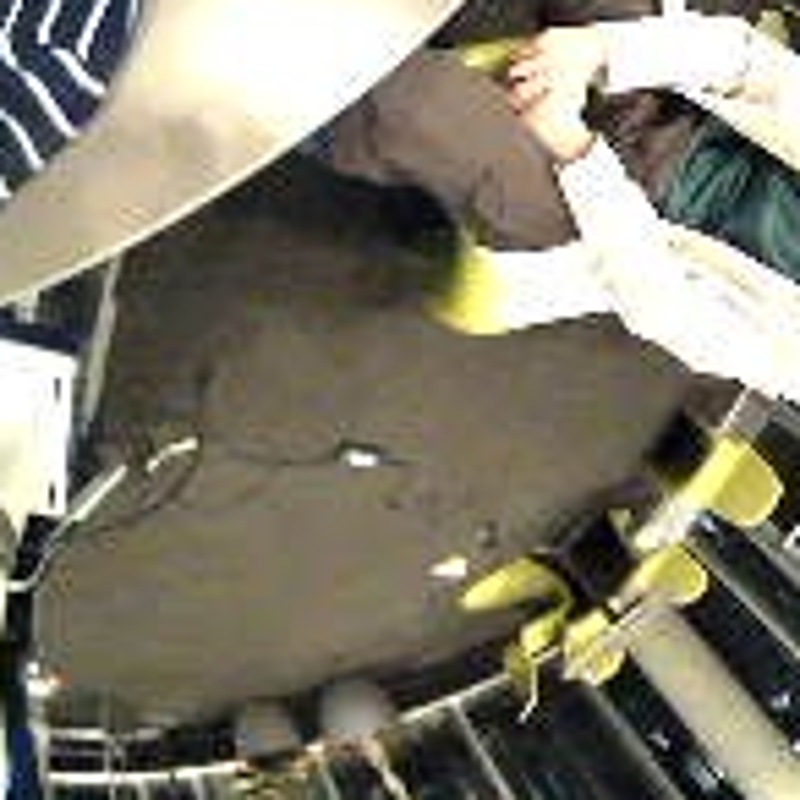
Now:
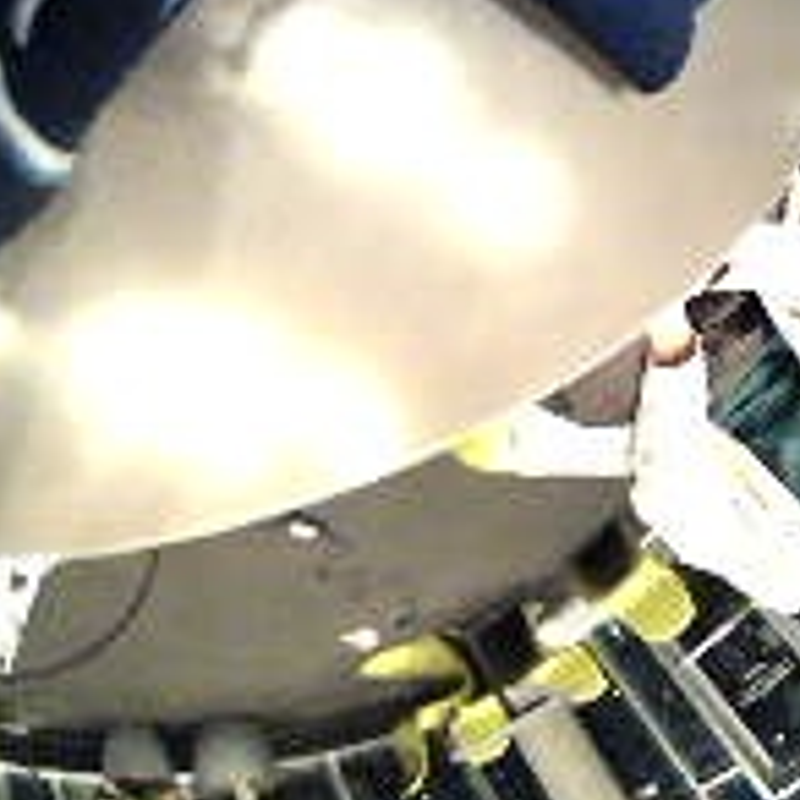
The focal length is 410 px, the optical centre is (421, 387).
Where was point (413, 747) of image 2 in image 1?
[523, 672]
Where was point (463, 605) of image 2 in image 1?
[548, 520]
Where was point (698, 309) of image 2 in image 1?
[604, 117]
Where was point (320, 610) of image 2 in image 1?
[404, 545]
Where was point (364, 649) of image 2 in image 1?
[458, 579]
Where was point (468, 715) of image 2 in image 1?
[576, 633]
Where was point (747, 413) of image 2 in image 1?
[705, 204]
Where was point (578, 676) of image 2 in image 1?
[678, 575]
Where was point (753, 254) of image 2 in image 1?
[633, 44]
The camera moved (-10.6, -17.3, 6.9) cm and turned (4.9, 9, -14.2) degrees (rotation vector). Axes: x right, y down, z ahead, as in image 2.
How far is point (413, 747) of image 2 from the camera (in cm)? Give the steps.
Match in image 1: (523, 672)
Lens distortion: too large to triangulate
Depth ≈ 173.5 cm
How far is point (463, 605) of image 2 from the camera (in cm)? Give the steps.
Match in image 1: (548, 520)
Lens distortion: too large to triangulate
Depth ≈ 214.1 cm
